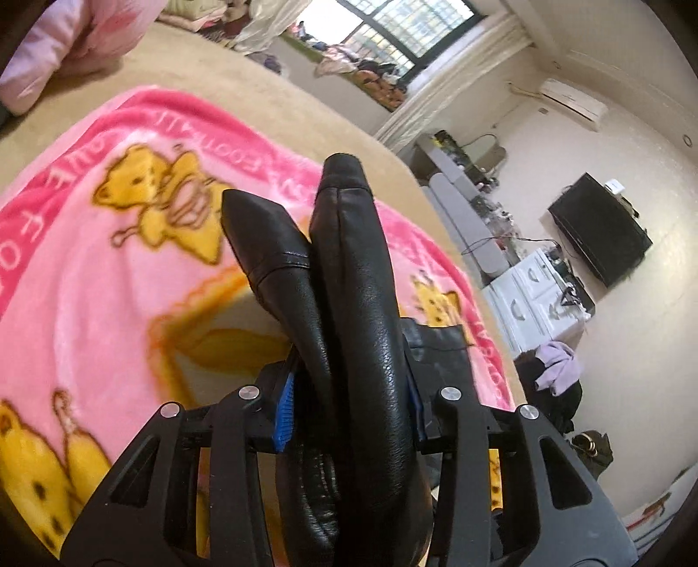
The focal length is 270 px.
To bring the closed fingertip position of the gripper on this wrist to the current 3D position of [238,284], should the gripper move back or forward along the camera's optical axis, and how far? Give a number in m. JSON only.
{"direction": "forward", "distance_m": 0.150}

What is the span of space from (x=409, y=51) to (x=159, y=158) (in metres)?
3.445

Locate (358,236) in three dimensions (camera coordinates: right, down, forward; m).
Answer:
(0.004, -0.017, 0.108)

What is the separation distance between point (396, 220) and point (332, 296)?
0.663 meters

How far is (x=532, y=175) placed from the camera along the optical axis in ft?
6.041

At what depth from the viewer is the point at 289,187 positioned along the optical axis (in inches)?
18.91

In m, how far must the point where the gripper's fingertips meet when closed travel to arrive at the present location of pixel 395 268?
0.436

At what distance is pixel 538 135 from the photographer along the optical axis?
6.077 feet

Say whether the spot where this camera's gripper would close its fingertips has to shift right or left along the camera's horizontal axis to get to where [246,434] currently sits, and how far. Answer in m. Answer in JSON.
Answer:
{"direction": "left", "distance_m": 0.028}

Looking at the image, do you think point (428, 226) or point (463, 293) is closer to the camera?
point (463, 293)

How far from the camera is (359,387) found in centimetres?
8.1

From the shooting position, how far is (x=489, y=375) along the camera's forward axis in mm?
548

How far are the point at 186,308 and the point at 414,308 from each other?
15.63 inches

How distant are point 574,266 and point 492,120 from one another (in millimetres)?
2018

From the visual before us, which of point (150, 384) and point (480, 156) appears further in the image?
point (480, 156)

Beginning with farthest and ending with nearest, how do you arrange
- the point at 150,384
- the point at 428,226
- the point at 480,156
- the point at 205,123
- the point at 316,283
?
the point at 480,156
the point at 428,226
the point at 205,123
the point at 150,384
the point at 316,283

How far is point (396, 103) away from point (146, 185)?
2.760 m

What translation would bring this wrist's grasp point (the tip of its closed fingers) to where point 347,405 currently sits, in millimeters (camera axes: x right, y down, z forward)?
(0, 8, -48)

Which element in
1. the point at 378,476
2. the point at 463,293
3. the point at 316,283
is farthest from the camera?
the point at 463,293

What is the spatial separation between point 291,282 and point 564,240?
2117mm

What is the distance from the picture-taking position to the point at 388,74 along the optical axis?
2.096 meters

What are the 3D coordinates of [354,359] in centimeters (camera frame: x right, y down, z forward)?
(0.2, 2.7, 8.5)

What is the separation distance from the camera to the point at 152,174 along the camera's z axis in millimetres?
269

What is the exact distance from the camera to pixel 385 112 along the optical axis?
7.777ft

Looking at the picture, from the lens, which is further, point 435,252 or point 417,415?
point 435,252

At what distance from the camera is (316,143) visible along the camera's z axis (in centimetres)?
75.9

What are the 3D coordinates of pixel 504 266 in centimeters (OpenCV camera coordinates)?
(101.3, -7.3, 154.0)
